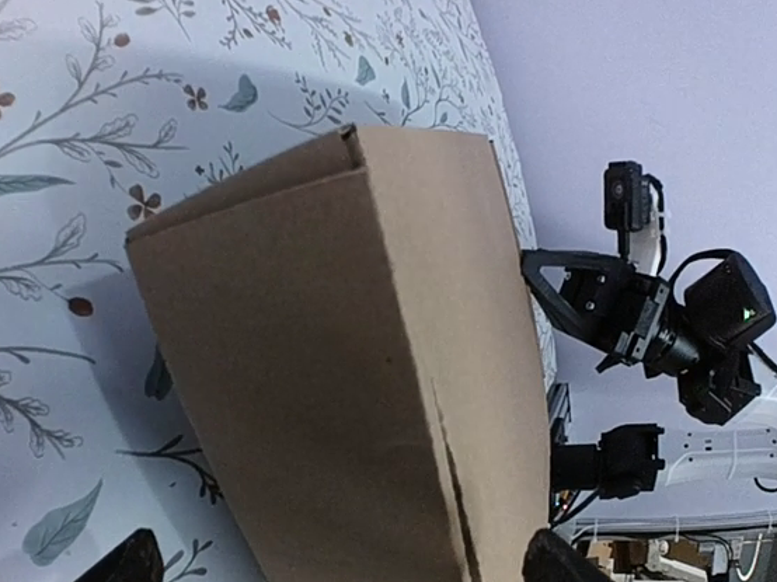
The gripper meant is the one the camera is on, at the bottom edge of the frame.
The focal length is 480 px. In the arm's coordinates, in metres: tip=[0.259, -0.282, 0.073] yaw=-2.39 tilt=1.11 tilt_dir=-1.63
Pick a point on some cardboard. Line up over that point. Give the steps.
Cardboard: pixel (335, 295)
Spot straight below the gripper: (148, 512)
Gap right in the image ≈ -0.019 m (as if seen from straight overhead; perspective puts the point's pixel right of the landing spot)
Gap up in the image ≈ 0.052 m
Image right, in the arm's axes = (cos(yaw), sin(yaw)) = (cos(-2.39), sin(-2.39)) = (-0.731, -0.683)
Image up, in the arm's axes = (-sin(yaw), cos(yaw)) = (0.683, -0.731)
Move = gap right * image right + gap up * image up = -0.019 * (-0.731, -0.683) + 0.052 * (0.683, -0.731) = (0.049, -0.025) m
Target = tip + move = (0.259, -0.282) + (0.049, -0.025) = (0.308, -0.307) m
Distance to move = sqrt(0.049^2 + (-0.025)^2) = 0.055 m
Lined up before moving (within 0.02 m)? 0.055 >= 0.02, so no
